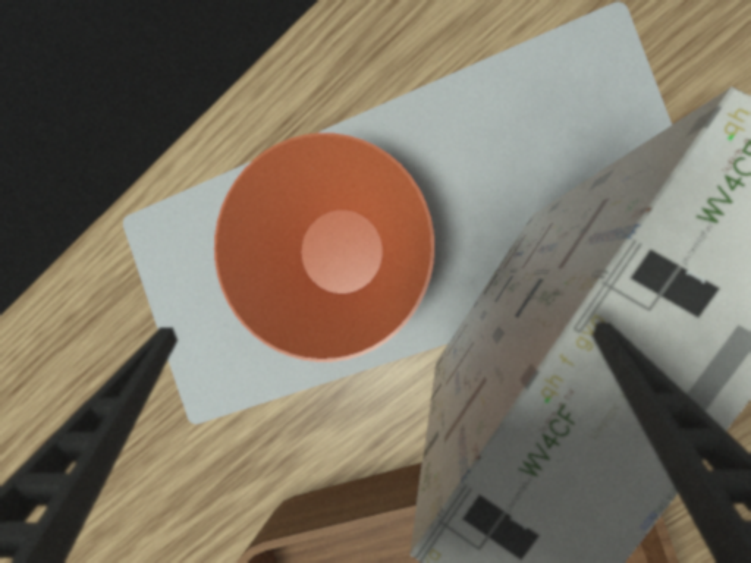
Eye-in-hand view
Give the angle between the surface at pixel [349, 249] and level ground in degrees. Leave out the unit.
0
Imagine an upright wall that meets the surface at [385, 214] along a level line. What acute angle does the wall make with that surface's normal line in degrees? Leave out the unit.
55
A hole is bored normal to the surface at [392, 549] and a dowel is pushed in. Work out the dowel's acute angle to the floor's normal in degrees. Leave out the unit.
0
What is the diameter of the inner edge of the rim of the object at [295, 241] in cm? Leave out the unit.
17
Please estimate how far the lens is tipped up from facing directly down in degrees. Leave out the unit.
10
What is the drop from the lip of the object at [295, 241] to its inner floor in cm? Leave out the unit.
7
